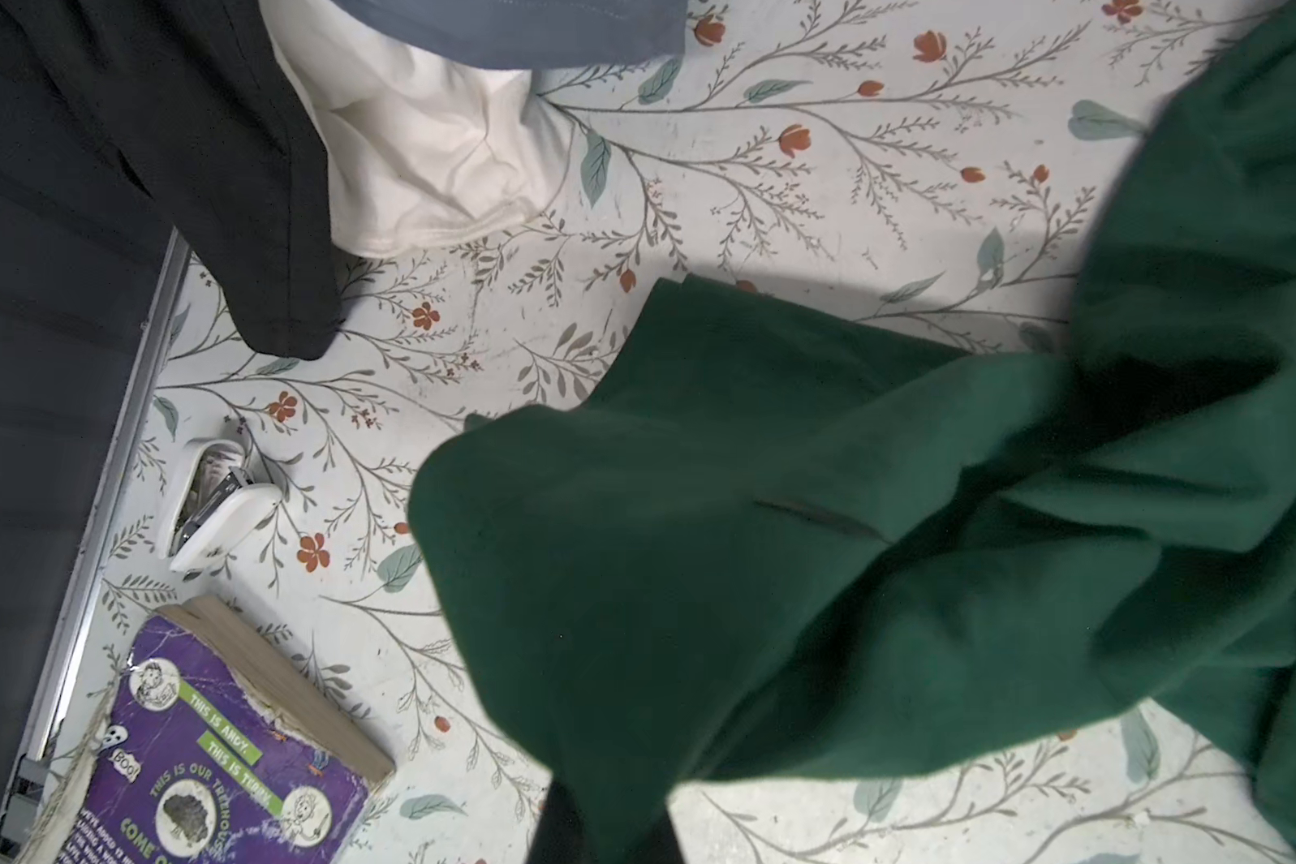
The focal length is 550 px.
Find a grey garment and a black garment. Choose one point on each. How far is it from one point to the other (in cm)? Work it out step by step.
Grey garment: pixel (488, 8), depth ≈ 19.5 cm
Black garment: pixel (142, 28), depth ≈ 19.7 cm
Difference across the image ≈ 12.6 cm
Depth difference = 19.7 - 19.5 = 0.2 cm
Straight-line distance = √(difference across the image² + depth difference²) = √(12.6² + 0.2²) = 12.6 cm
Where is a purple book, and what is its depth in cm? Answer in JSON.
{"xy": [217, 813], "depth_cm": 24.0}
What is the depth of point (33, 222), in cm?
30.9
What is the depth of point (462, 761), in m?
0.249
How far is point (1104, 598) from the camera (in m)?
0.181
